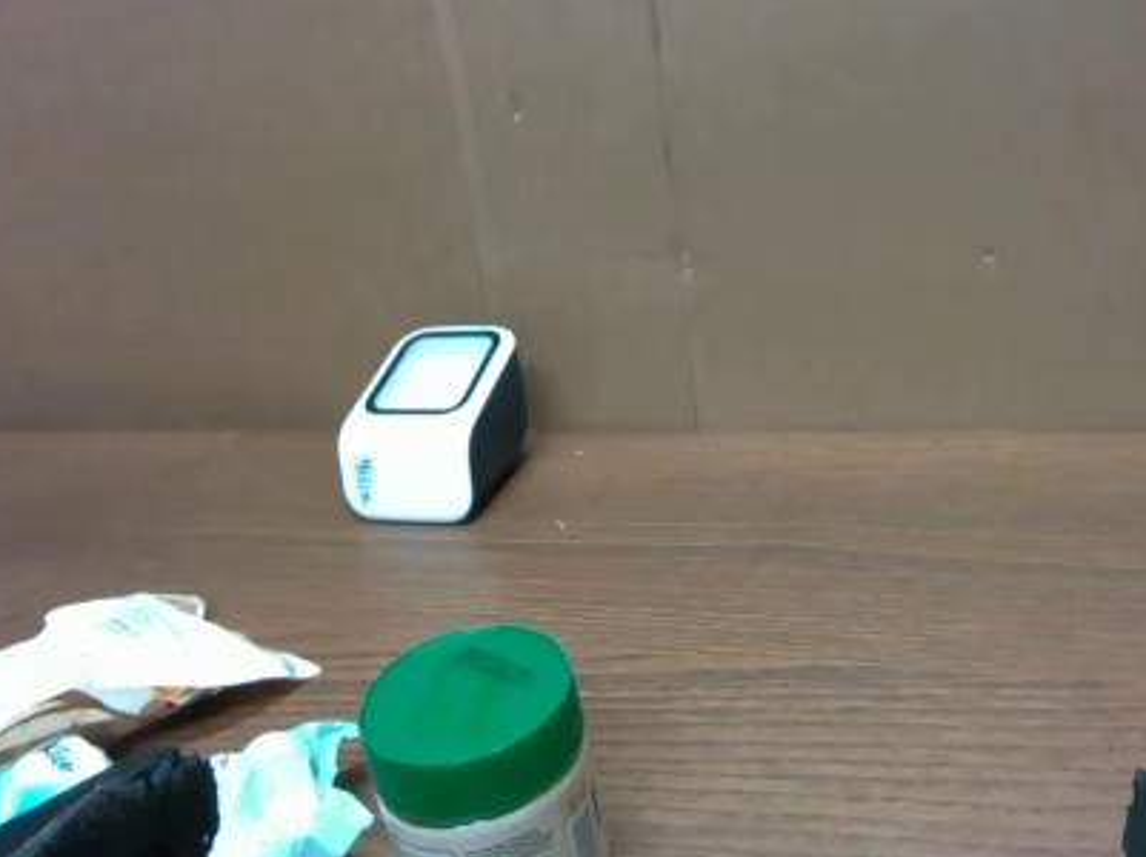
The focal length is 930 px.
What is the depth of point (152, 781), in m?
0.085
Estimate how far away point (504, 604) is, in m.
0.480
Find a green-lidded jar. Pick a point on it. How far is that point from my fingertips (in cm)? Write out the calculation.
Where the fingertips would meet: at (687, 799), depth ≈ 9.5 cm
Green-lidded jar: at (472, 709), depth ≈ 27.6 cm
Forward = object depth - fingertip depth = 27.6 - 9.5 = 18.1 cm
Right of the fingertips ≈ -6.4 cm
Down from the fingertips ≈ 4.0 cm
Straight-line distance = √(forward² + right² + down²) = √(18.1² + (-6.4)² + 4.0²) = 19.6 cm
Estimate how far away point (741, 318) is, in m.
0.623
